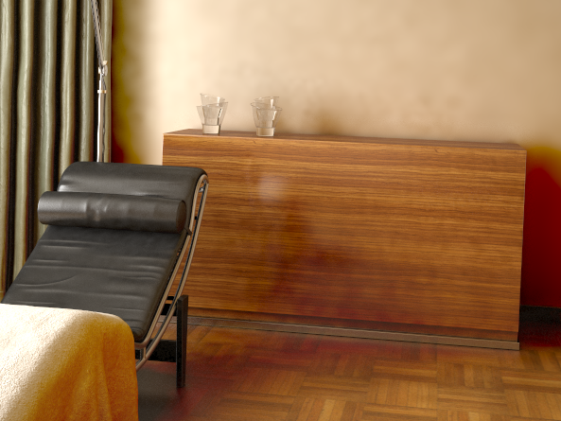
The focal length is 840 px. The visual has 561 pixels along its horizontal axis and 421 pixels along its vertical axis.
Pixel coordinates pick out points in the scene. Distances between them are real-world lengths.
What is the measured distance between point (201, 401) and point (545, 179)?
2.02 metres

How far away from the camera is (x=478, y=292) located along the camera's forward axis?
3.78 metres

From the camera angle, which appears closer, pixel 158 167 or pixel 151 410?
pixel 151 410

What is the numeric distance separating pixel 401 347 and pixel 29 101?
208 cm

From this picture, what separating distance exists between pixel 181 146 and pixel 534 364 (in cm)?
185

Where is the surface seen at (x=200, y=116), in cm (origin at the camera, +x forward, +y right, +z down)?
(403, -39, -45)

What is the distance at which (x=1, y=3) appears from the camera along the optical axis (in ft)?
12.7

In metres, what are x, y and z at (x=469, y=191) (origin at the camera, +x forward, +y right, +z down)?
(3.72, 0.85, -0.08)

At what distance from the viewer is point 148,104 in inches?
173

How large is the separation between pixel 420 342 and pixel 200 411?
1224mm

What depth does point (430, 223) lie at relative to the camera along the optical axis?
3777 millimetres

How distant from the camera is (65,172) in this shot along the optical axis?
3.47 metres

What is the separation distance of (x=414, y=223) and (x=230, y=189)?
87 cm

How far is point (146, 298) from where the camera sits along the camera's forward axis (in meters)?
3.02

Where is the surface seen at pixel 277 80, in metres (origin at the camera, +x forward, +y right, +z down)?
(4.25, -0.02, -0.66)

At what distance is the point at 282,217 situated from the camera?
12.8 feet

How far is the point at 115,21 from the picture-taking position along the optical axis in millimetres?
4366

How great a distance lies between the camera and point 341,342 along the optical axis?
3.86m

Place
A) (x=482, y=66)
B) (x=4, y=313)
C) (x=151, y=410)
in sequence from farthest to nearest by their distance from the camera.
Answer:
(x=482, y=66), (x=151, y=410), (x=4, y=313)

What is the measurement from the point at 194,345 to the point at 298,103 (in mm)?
1311

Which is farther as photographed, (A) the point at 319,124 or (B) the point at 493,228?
(A) the point at 319,124

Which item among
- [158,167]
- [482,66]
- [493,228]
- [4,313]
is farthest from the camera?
[482,66]

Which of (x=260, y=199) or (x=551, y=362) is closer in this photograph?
(x=551, y=362)
